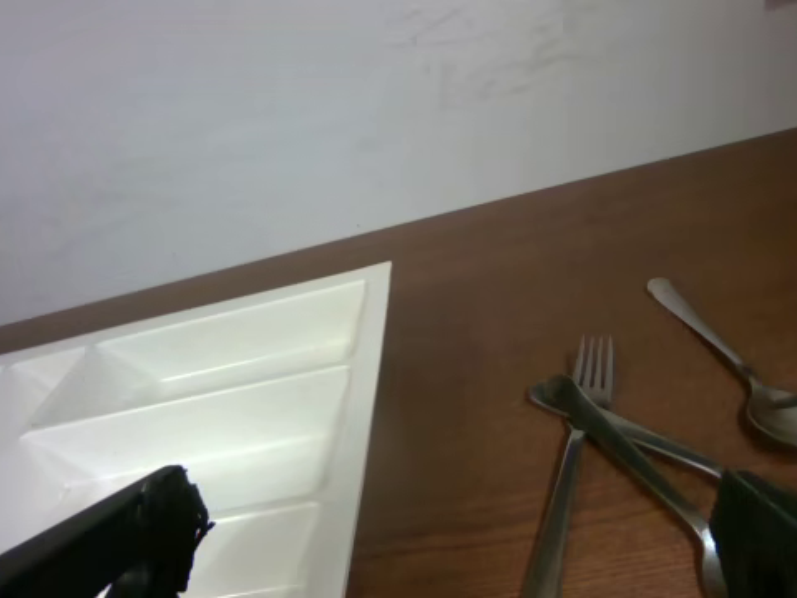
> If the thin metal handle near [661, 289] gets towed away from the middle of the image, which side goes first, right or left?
right
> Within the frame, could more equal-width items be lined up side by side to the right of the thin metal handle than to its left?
no
